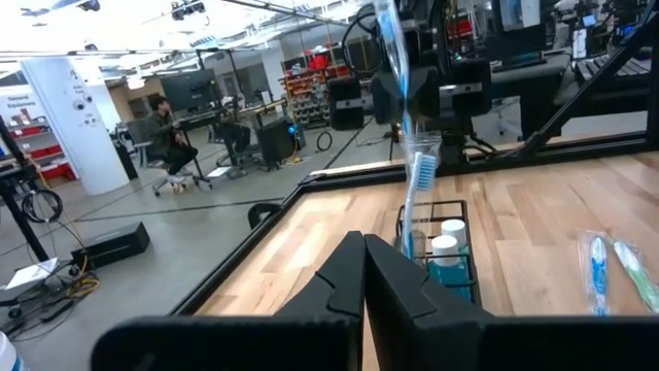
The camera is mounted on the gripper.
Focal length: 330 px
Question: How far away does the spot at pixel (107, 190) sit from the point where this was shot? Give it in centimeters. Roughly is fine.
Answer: roughly 450 cm

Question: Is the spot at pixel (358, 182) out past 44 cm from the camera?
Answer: yes

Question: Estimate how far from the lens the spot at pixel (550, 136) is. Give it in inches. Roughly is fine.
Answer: roughly 27 in

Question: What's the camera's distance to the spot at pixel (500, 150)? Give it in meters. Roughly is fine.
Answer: roughly 0.75 m

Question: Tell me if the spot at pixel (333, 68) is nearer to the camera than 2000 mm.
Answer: no

